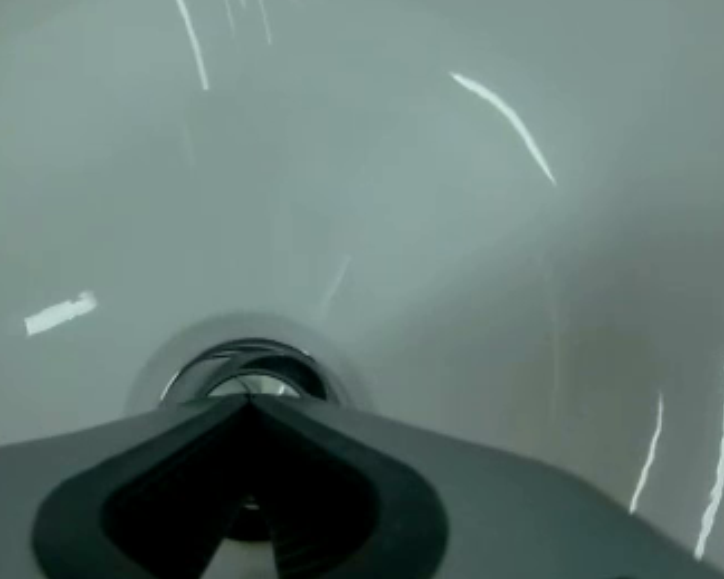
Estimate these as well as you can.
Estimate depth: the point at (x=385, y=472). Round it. It's roughly 3 inches from the lens.
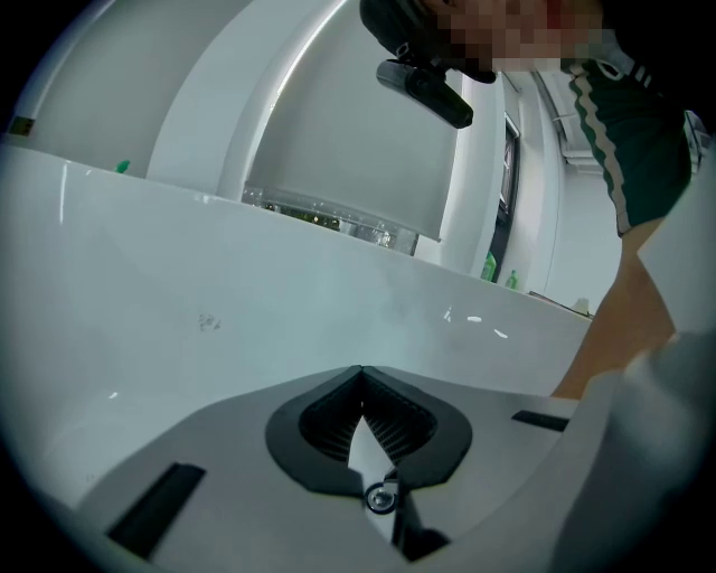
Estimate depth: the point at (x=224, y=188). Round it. It's roughly 11 inches from the lens.
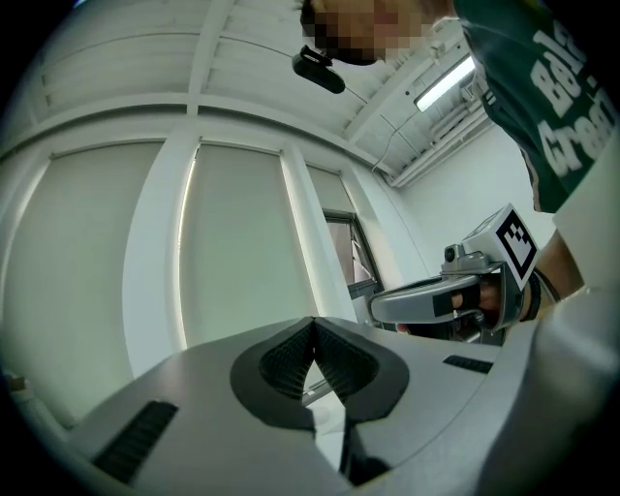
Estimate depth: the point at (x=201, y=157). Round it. It's roughly 34 inches from the lens.
